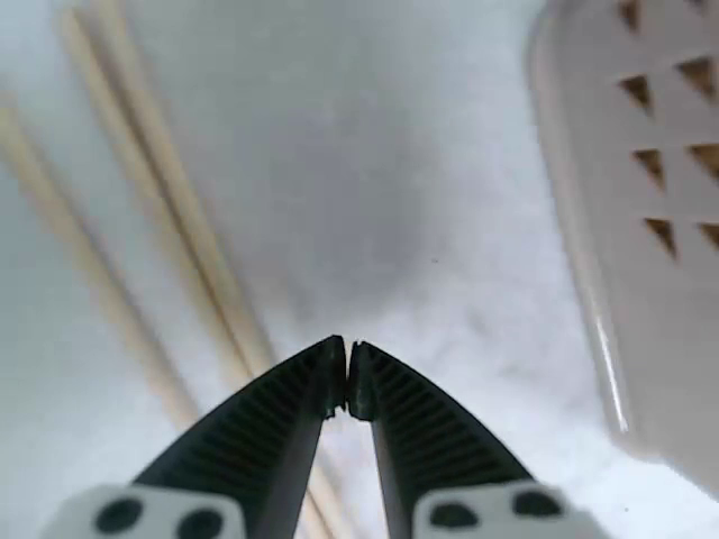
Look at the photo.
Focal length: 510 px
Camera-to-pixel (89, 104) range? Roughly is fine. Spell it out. twelve centimetres
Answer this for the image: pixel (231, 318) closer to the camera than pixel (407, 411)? no
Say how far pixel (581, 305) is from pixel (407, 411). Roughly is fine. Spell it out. eight centimetres
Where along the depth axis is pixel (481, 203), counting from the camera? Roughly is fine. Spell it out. fourteen centimetres
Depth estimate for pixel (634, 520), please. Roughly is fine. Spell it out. seventeen centimetres
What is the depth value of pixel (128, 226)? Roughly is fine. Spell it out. thirteen centimetres
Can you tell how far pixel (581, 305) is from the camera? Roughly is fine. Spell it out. fifteen centimetres
